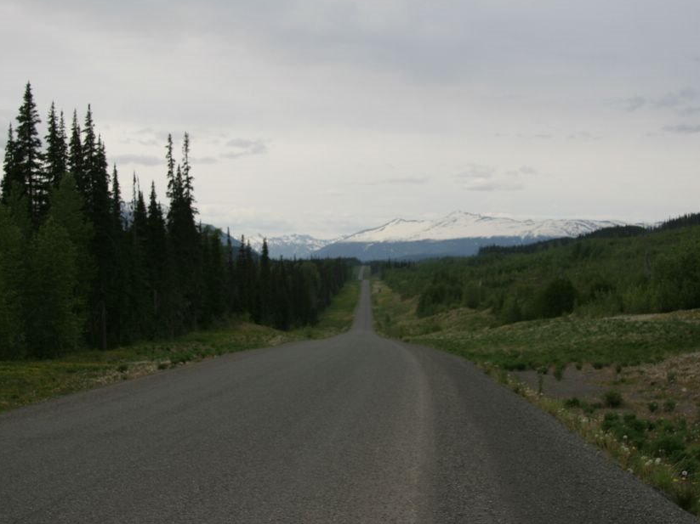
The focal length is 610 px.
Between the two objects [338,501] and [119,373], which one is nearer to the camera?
[338,501]

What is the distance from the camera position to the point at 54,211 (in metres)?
43.5

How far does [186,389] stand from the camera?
1584 cm

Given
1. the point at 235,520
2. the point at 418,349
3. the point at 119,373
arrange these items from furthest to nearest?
the point at 418,349
the point at 119,373
the point at 235,520

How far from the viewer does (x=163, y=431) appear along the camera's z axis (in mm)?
10285

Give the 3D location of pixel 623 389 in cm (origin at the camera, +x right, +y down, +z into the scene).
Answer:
(1098, 512, 2481)

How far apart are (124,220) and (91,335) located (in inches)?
528

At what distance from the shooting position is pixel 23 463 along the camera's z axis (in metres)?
8.14

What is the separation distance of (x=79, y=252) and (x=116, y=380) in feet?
94.5

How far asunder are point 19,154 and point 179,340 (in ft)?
65.8

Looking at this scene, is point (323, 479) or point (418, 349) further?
point (418, 349)

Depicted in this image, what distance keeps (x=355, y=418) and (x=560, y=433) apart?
12.4ft

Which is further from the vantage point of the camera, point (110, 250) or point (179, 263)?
point (179, 263)

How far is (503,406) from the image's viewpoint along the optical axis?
14259 millimetres

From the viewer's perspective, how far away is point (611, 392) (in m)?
20.6

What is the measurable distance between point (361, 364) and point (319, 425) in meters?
13.1

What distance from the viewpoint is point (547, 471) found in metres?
8.28

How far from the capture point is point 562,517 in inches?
251

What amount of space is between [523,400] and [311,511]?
1066 centimetres

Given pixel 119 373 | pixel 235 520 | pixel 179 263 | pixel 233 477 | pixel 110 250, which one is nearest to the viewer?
pixel 235 520

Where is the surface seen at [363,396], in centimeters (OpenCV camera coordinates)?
(33, 332, 1512)

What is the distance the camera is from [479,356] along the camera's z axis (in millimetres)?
37333

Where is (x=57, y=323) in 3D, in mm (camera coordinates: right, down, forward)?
(-17633, 3746, 36626)
